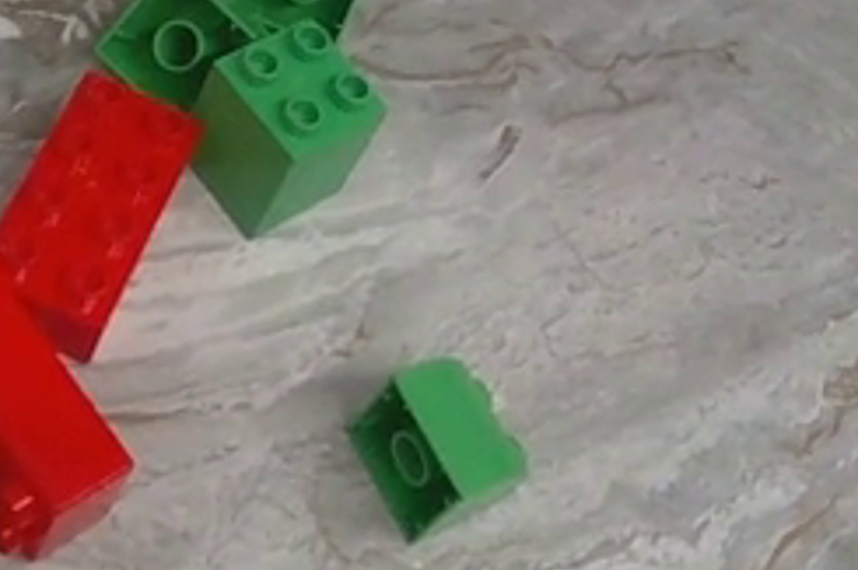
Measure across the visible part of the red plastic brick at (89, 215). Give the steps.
Physical size: about 3.1 cm
Opposite edges: (23, 182), (145, 243)
Size in pixels = sqrt((145 - 23)^2 + (243 - 182)^2) = 136 px
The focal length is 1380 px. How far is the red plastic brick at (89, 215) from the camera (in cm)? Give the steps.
Distance = focal length * physical size / size in pixels = 1380 * 3.1 / 136 = 31.5 cm
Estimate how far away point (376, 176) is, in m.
0.373
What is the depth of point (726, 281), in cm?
39.8
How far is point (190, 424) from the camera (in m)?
0.315
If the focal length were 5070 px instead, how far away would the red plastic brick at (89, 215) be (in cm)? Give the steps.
Distance = focal length * physical size / size in pixels = 5070 * 3.1 / 136 = 115.6 cm
